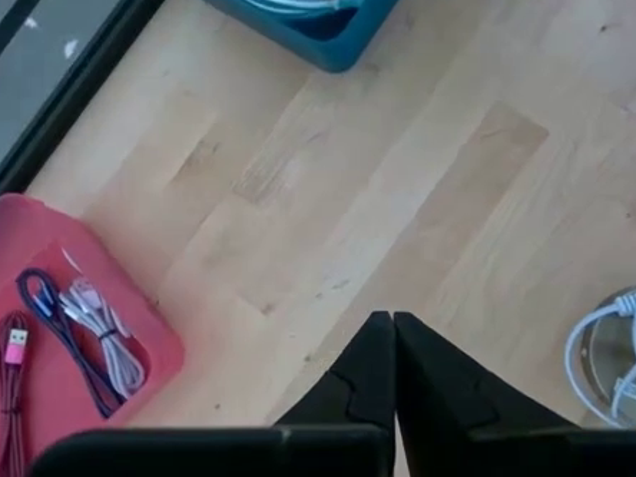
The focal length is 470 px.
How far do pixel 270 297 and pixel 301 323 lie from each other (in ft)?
0.11

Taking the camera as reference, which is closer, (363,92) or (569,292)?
(569,292)

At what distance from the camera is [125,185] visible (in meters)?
0.42

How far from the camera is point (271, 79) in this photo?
405 millimetres

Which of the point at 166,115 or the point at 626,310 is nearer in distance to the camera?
the point at 626,310

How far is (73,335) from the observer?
1.309ft

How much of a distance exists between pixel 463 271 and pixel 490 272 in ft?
0.07

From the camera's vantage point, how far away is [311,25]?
386 millimetres

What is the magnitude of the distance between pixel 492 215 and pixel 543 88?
111 millimetres

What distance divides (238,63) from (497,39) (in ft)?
0.72

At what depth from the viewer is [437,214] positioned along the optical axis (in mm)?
363

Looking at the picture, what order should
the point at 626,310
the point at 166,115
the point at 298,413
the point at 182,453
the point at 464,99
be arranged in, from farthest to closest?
the point at 166,115 > the point at 464,99 > the point at 626,310 > the point at 298,413 > the point at 182,453

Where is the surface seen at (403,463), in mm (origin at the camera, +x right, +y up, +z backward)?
(65, -171, -345)

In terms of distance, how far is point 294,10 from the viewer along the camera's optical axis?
1.191 ft

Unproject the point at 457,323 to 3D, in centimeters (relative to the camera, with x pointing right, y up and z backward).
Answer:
(10.8, -6.5, -35.0)

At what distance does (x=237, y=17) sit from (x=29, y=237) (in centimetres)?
26.3

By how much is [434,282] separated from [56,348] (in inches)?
12.90

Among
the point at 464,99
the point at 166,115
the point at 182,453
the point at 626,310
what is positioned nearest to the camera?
the point at 182,453

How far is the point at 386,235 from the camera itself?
14.53 inches

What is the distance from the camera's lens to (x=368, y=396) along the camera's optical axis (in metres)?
0.07

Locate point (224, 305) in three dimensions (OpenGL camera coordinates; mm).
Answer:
(-77, -56, -389)

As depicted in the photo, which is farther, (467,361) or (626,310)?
(626,310)

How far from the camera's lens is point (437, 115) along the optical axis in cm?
37.3
